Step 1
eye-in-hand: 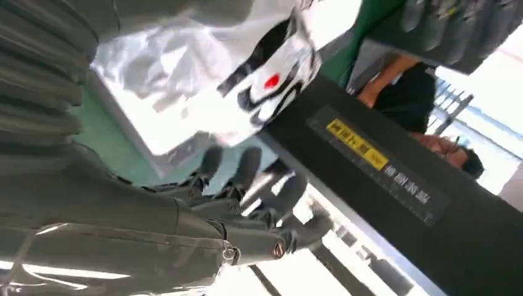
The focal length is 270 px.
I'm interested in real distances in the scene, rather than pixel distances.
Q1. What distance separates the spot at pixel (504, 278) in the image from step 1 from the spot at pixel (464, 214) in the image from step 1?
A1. about 3.1 in

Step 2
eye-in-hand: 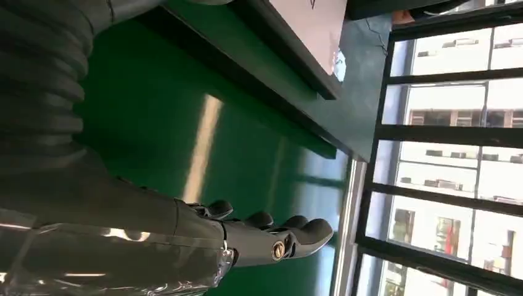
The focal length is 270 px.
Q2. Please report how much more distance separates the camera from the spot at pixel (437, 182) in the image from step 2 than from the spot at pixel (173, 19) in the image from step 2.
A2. about 80.8 in

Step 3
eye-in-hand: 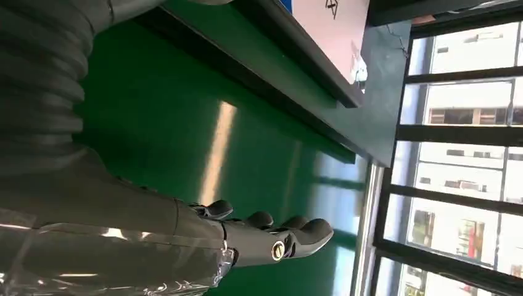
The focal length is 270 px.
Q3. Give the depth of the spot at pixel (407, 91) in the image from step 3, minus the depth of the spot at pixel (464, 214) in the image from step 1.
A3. 91.6 in

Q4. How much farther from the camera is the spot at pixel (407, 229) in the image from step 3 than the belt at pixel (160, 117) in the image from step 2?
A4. 79.8 in

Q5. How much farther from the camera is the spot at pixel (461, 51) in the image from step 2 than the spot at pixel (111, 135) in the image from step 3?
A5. 89.2 in

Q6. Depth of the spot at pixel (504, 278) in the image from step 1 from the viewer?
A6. about 12.1 in

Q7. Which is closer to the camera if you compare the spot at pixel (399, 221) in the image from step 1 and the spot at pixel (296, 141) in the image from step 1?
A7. the spot at pixel (399, 221) in the image from step 1

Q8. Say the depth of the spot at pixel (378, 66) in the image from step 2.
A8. about 28.9 in

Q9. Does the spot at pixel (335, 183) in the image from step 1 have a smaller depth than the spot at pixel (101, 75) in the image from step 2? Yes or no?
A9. no

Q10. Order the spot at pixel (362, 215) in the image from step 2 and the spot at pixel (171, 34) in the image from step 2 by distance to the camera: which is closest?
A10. the spot at pixel (171, 34) in the image from step 2

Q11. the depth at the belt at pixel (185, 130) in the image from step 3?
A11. about 12.3 in

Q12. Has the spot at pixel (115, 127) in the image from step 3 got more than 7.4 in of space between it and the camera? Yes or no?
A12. yes

